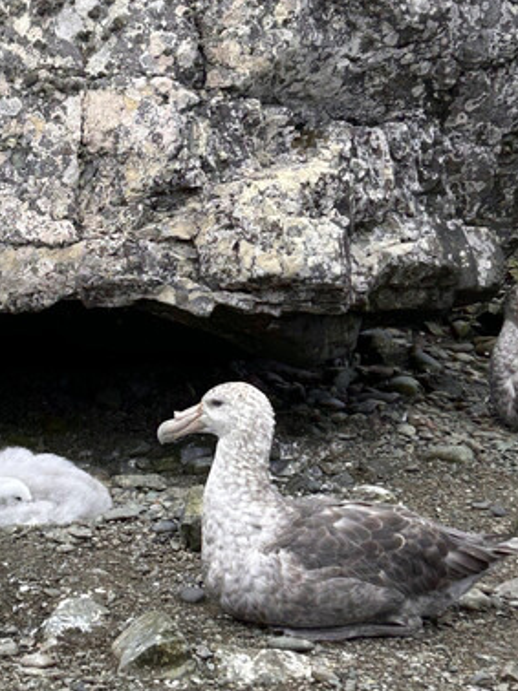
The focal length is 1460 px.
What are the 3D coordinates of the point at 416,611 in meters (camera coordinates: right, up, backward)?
(0.58, -0.99, -5.43)

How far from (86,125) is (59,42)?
1.26 feet

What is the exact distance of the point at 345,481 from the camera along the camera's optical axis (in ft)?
22.3

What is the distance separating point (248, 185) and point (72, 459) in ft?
5.07

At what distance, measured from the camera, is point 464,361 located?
350 inches

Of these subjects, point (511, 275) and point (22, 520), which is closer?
point (22, 520)

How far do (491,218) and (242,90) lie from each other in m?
1.77

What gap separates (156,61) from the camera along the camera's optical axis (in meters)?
6.50

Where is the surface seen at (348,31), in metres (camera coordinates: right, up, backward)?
(0.40, 1.42, -6.70)

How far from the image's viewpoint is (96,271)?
646 centimetres

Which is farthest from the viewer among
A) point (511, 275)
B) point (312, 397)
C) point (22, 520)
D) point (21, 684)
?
point (511, 275)

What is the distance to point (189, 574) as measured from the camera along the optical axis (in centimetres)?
573

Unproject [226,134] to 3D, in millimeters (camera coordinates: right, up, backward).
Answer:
(-149, 942, -6543)

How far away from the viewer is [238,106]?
6.57m

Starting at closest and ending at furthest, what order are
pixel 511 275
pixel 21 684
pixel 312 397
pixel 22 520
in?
pixel 21 684 < pixel 22 520 < pixel 312 397 < pixel 511 275

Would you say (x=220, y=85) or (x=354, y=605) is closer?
(x=354, y=605)

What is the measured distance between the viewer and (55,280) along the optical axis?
6.46 meters

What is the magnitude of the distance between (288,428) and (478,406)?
1.43m

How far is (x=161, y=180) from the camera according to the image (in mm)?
6475

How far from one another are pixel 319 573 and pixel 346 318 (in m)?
2.53

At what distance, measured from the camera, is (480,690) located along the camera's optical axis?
4.95 m

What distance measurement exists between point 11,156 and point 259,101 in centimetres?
114
